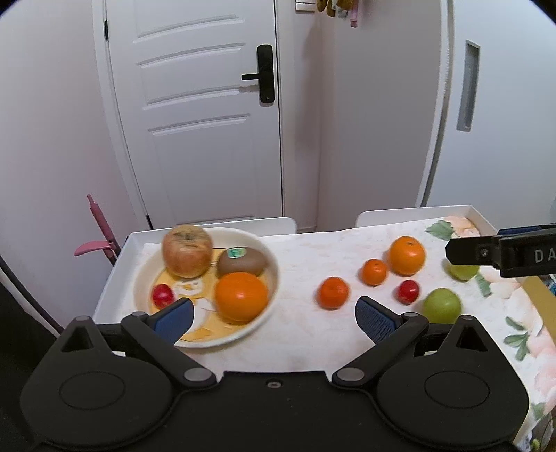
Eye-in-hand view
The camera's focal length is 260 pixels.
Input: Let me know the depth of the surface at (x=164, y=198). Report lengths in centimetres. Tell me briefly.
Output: From the lens, the surface at (x=164, y=198) is about 129.0 centimetres away.
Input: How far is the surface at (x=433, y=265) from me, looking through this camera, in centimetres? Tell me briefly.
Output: The depth of the surface at (x=433, y=265) is 35.5 centimetres.
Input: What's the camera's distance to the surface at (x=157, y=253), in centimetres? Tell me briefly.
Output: The range from the camera to the surface at (x=157, y=253) is 35.0 centimetres.
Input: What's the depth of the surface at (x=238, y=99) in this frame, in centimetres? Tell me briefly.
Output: Looking through the camera, the surface at (x=238, y=99) is about 102.5 centimetres away.
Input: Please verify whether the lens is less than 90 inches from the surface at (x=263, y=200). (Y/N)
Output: Y.
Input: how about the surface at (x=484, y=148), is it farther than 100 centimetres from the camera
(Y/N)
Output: N.
